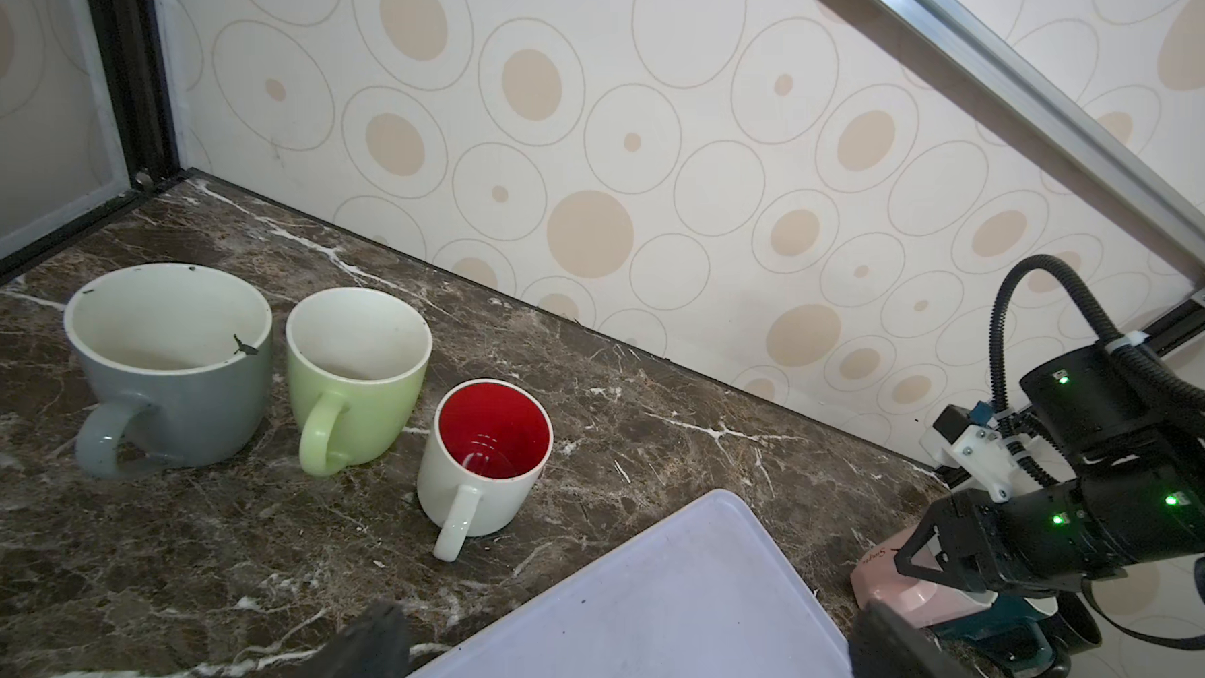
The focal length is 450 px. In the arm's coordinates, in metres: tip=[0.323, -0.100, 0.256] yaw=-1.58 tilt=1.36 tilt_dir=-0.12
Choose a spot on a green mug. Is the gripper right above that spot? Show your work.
Green mug: at (356, 389)
Where the gripper would land: below the picture
Error right in the picture ≈ -0.103 m
Error up in the picture ≈ 0.164 m
Picture right, in the arm's axes = (cos(yaw), sin(yaw)) = (cos(-1.58), sin(-1.58)) = (-0.009, -1.000)
Picture up, in the arm's axes = (-sin(yaw), cos(yaw)) = (1.000, -0.009)
Move = error right · picture right + error up · picture up = -0.103 · (-0.009, -1.000) + 0.164 · (1.000, -0.009) = (0.165, 0.102) m
Target = tip + move = (0.323, -0.100) + (0.165, 0.102) = (0.488, 0.002) m
Distance to move = √(0.165² + 0.102²) = 0.194 m
Lined up (within 0.02 m)? 0.194 ≥ 0.02, so no
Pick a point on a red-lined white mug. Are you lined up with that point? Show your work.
Red-lined white mug: at (489, 459)
Where the gripper would land: below the picture
Error right in the picture ≈ -0.008 m
Error up in the picture ≈ 0.214 m
Picture right, in the arm's axes = (cos(yaw), sin(yaw)) = (cos(-1.58), sin(-1.58)) = (-0.009, -1.000)
Picture up, in the arm's axes = (-sin(yaw), cos(yaw)) = (1.000, -0.009)
Move = error right · picture right + error up · picture up = -0.008 · (-0.009, -1.000) + 0.214 · (1.000, -0.009) = (0.214, 0.006) m
Target = tip + move = (0.323, -0.100) + (0.214, 0.006) = (0.537, -0.094) m
Distance to move = √(0.214² + 0.006²) = 0.214 m
Lined up (within 0.02 m)? 0.214 ≥ 0.02, so no
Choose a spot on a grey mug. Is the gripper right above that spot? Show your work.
Grey mug: at (174, 389)
Where the gripper would land: below the picture
Error right in the picture ≈ -0.177 m
Error up in the picture ≈ 0.135 m
Picture right, in the arm's axes = (cos(yaw), sin(yaw)) = (cos(-1.58), sin(-1.58)) = (-0.009, -1.000)
Picture up, in the arm's axes = (-sin(yaw), cos(yaw)) = (1.000, -0.009)
Move = error right · picture right + error up · picture up = -0.177 · (-0.009, -1.000) + 0.135 · (1.000, -0.009) = (0.137, 0.176) m
Target = tip + move = (0.323, -0.100) + (0.137, 0.176) = (0.460, 0.076) m
Distance to move = √(0.137² + 0.176²) = 0.223 m
Lined up (within 0.02 m)? 0.223 ≥ 0.02, so no
